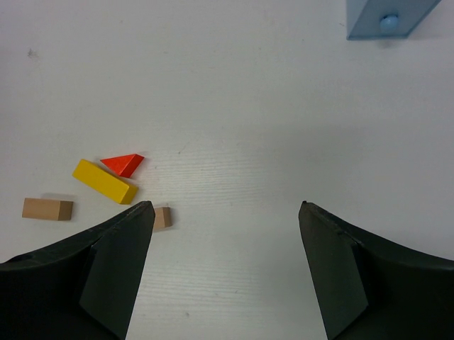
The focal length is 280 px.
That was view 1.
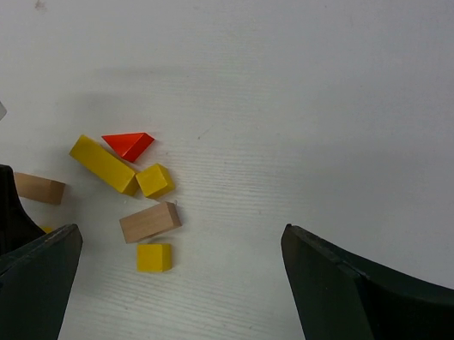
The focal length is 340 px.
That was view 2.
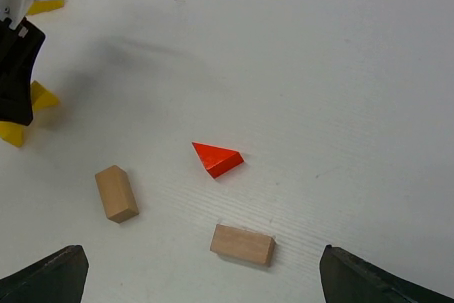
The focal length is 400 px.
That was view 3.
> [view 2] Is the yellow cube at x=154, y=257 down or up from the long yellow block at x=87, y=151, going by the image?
down
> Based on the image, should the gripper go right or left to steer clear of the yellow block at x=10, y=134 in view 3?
right
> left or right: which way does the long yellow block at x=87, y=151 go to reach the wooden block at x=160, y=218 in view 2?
right
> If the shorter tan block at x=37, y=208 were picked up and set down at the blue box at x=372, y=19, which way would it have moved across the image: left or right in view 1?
right
